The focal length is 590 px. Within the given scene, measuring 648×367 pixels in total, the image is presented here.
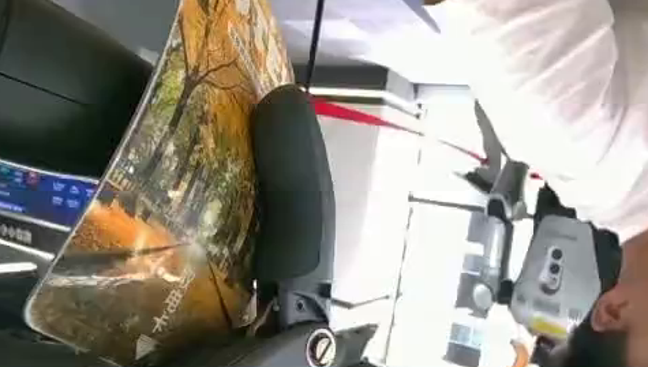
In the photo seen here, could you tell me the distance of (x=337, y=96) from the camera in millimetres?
5586

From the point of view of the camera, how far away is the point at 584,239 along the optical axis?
5.489ft

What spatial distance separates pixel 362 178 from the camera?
5.362 meters

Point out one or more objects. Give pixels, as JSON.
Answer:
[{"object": "card", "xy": [175, 165]}]

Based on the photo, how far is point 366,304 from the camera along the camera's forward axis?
5429mm

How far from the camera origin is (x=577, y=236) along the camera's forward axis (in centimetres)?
168.6
